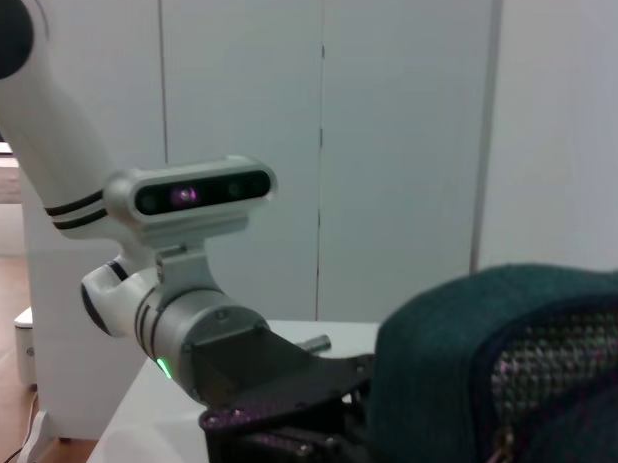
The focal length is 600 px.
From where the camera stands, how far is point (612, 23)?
2.791 ft

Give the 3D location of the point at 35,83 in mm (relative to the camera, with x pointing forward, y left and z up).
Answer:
(400, 178, 96)

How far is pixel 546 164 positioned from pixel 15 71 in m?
0.917

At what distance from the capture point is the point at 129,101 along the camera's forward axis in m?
1.436

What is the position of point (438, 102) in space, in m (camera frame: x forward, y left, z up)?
(1.386, -0.296, 0.295)

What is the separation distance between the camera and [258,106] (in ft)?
4.653

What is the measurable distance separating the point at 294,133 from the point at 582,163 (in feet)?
2.229

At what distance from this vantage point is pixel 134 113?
4.735ft

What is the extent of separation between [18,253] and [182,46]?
8.666ft

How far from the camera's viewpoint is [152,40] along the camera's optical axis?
139.3 cm

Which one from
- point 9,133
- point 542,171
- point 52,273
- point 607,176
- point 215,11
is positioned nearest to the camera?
point 9,133

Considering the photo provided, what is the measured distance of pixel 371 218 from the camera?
147.4 centimetres

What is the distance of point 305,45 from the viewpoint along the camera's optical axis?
137.2 cm

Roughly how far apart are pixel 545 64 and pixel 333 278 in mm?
707

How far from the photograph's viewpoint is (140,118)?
1446 millimetres

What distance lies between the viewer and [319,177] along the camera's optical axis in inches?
57.26

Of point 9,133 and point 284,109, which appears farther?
point 284,109

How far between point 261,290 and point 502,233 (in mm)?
611

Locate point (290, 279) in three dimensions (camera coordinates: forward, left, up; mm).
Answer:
(1535, 47, -122)

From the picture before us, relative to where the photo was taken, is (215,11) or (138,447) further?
(215,11)

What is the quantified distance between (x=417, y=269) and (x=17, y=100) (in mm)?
1210

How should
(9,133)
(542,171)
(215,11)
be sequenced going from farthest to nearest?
(215,11) > (542,171) > (9,133)
